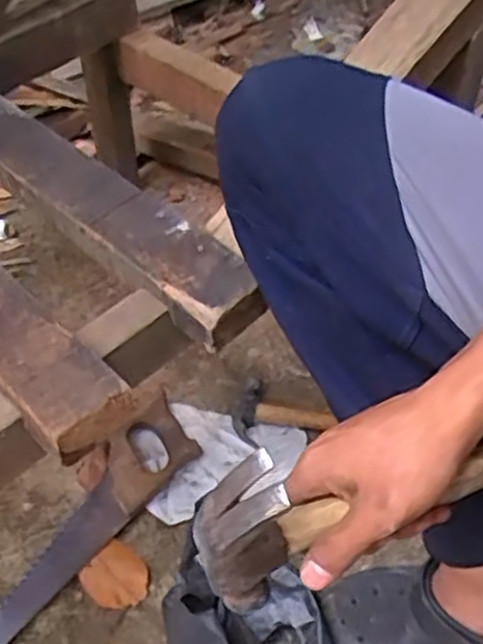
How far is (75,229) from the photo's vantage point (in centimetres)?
64.3

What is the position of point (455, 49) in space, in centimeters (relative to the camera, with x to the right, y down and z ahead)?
(17.5, -22.2, 64.6)

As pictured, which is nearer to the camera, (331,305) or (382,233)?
(382,233)

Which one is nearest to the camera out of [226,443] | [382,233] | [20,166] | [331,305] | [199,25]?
[382,233]

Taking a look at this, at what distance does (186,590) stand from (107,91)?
0.728m

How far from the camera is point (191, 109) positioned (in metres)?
0.988

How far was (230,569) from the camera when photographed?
0.397m

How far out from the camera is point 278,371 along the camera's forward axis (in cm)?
96.2

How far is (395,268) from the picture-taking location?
46.3cm

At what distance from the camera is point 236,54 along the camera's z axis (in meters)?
1.573

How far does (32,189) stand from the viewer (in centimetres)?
66.5

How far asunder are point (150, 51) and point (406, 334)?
65.9 centimetres

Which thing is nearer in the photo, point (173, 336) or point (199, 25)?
point (173, 336)

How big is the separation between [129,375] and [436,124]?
11.34 inches

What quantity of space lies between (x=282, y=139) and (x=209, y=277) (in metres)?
0.148

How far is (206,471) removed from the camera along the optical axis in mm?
848

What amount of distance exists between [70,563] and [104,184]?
15.28 inches

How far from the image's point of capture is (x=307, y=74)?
18.57 inches

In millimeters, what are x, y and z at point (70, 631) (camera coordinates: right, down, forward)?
(-172, 310, 721)

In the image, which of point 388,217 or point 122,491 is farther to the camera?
point 122,491

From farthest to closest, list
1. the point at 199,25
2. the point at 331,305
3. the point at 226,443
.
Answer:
the point at 199,25
the point at 226,443
the point at 331,305

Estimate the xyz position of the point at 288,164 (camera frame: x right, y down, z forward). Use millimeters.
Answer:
(29, -97, 477)

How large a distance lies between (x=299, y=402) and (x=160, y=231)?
0.372m
